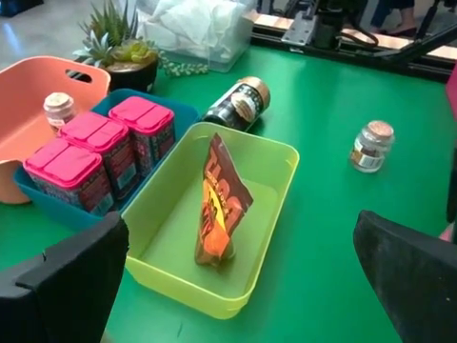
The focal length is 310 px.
1. How far must the arm move sideways so the gripper is aligned with the shallow blue plastic tray at (74, 216)? Reply in plain English.
For the shallow blue plastic tray at (74, 216): 14.4 centimeters to the left.
2. Would a 40 centimeters advance of the TCP along its approach vector fall short of the shallow blue plastic tray at (74, 216)?
Nope
